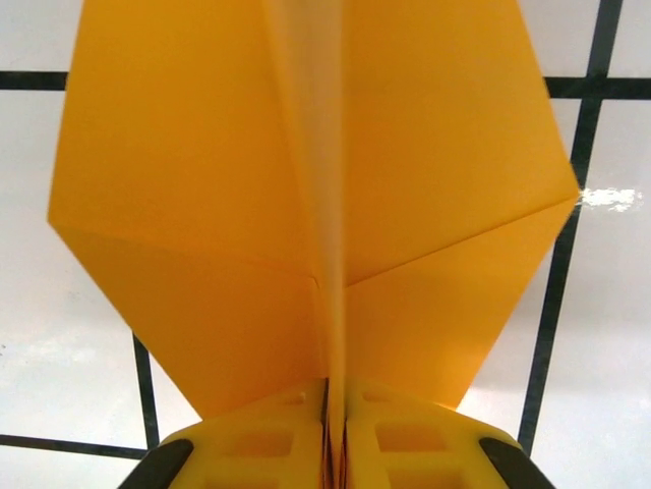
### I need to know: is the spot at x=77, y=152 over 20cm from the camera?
no

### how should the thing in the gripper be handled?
hold it gently by the middle fold so the paper doesn't crumple or tear.

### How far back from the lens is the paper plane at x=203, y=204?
Measured from the camera, the paper plane at x=203, y=204 is 9.0cm away.

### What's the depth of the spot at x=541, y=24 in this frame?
Along the camera's viewing axis, the spot at x=541, y=24 is 7.6cm out.

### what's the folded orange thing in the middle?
a paper plane

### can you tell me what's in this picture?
a yellow gripper is holding an orange folded paper plane over a shiny white surface with black lines.

